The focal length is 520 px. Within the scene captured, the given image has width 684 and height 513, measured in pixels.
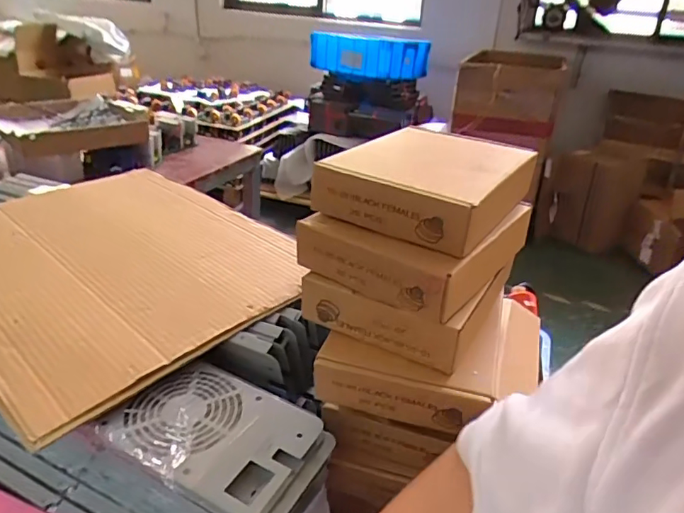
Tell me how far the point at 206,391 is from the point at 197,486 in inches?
3.49

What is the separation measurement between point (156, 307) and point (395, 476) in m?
0.264

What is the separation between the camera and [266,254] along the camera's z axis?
0.571 m

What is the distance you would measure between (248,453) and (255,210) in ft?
4.176

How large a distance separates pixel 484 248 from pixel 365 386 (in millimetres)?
136

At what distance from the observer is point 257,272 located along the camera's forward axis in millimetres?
539

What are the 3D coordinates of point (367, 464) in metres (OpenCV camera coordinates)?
(0.022, 0.178, 0.441)

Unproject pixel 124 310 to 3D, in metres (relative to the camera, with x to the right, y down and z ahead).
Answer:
(-0.201, 0.050, 0.477)

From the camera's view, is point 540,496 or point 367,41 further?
point 367,41

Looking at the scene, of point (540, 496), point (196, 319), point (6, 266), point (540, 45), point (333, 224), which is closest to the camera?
point (540, 496)

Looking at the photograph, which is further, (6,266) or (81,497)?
(6,266)

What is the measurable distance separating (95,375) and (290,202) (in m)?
2.563

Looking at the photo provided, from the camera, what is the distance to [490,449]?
0.283 meters

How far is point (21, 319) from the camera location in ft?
1.498

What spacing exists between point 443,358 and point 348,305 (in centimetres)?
8.1

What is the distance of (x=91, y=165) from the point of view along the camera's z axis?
1.174 meters

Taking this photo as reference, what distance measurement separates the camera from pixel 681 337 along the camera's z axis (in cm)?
18.0

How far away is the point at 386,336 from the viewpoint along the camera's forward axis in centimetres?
38.8

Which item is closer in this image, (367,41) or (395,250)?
(395,250)

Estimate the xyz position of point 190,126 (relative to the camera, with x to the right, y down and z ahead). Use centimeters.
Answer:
(-39.6, -34.0, 135.0)

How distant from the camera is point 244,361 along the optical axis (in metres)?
0.469

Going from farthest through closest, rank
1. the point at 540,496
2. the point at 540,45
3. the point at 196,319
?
the point at 540,45, the point at 196,319, the point at 540,496

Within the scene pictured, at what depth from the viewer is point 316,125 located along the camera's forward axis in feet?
9.478
